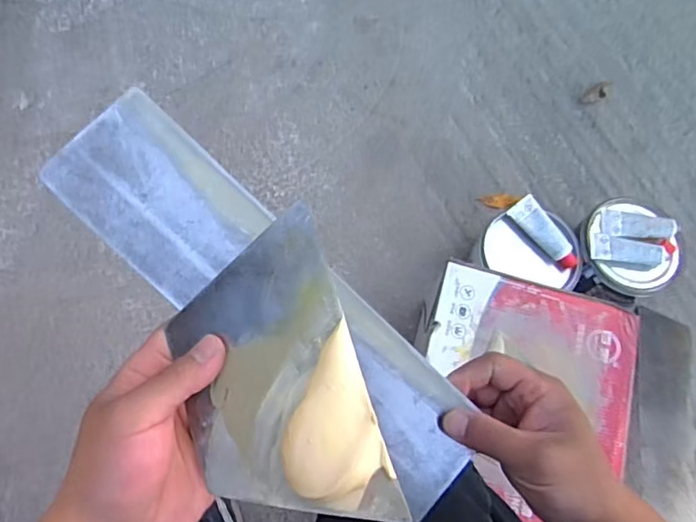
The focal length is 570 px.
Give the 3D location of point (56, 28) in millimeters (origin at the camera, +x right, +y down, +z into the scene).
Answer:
(-568, -453, 1092)

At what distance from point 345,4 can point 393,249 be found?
0.534 m

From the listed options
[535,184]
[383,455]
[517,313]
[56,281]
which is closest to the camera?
[383,455]

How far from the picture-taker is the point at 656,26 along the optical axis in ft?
3.843

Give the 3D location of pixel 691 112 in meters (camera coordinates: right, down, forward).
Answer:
(0.670, -0.290, 1.110)

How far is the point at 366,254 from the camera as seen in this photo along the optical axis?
0.952 metres

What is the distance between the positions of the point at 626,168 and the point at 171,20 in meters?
0.912

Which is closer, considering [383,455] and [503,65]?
[383,455]

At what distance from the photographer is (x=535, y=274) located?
0.910 meters

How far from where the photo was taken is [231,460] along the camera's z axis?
1.056 feet

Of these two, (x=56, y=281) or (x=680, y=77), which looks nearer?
(x=56, y=281)

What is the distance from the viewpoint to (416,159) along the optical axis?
1.018 m

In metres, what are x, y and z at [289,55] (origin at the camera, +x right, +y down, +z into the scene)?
(-0.112, -0.398, 1.090)

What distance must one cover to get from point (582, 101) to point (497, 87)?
166 millimetres

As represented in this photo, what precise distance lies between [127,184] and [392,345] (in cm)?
20.8

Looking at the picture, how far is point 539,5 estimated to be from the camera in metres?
1.179

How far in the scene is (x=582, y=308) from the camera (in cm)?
74.1

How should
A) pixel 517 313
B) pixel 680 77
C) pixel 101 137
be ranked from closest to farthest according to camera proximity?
pixel 101 137, pixel 517 313, pixel 680 77

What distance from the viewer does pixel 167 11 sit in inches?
43.95

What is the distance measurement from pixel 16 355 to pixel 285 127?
577 mm

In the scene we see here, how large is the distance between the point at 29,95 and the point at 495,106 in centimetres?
86.7

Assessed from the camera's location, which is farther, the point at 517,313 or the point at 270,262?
the point at 517,313

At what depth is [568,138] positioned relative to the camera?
1060mm
